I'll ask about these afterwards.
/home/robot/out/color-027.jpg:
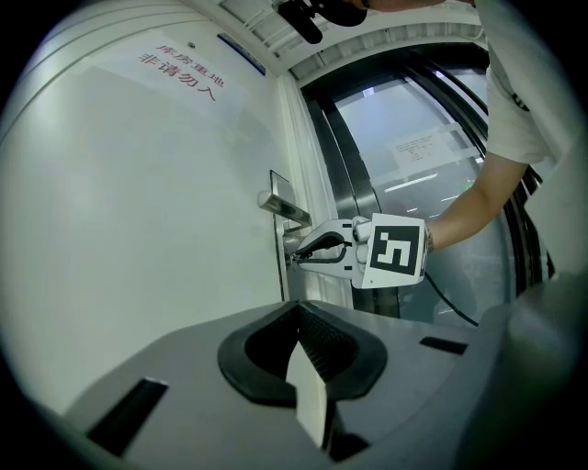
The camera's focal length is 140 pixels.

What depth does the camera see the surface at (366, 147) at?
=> About 671 millimetres.
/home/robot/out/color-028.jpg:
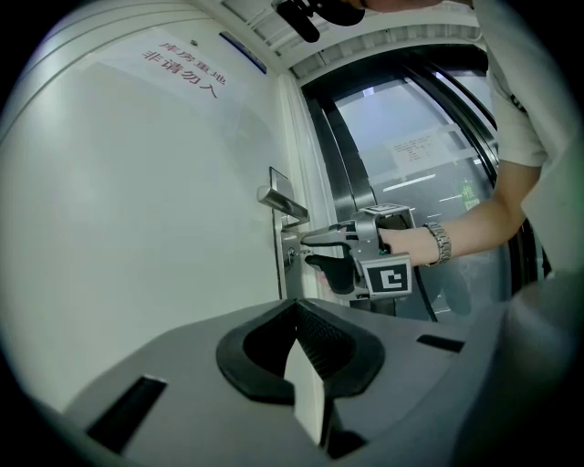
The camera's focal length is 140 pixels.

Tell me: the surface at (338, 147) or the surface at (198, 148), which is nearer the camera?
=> The surface at (198, 148).
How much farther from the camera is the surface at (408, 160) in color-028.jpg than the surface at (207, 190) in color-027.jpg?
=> 370 millimetres.
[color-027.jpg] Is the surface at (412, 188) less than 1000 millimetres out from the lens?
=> Yep.
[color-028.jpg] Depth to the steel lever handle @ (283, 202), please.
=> About 191 millimetres.
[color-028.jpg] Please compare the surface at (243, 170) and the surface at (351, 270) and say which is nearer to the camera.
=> The surface at (351, 270).
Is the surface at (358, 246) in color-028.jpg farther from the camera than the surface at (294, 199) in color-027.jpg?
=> Nope.
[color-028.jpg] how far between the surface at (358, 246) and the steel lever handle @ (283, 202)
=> About 117 millimetres.
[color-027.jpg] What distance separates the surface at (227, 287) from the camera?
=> About 159 millimetres.
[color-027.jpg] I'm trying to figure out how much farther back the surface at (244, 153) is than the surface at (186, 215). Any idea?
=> About 102 millimetres.
